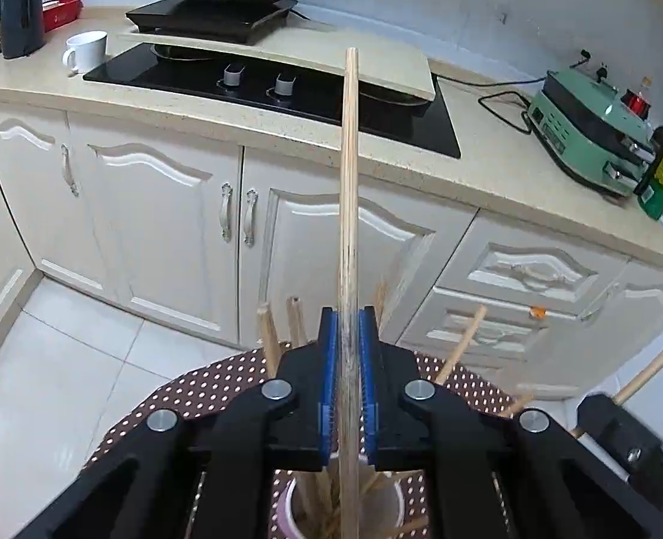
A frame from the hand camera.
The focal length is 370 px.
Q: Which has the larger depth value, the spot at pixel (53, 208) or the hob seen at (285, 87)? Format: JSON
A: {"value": "spot at pixel (53, 208)"}
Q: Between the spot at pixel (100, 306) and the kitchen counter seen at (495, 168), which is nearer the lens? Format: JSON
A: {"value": "kitchen counter seen at (495, 168)"}
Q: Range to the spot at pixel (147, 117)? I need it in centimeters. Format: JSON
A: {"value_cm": 52.0}
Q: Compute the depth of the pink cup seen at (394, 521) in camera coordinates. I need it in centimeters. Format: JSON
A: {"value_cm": 21.1}
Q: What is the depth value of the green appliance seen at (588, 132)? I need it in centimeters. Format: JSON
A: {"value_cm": 58.2}
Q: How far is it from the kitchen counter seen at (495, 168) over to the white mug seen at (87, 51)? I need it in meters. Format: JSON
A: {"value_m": 0.838}
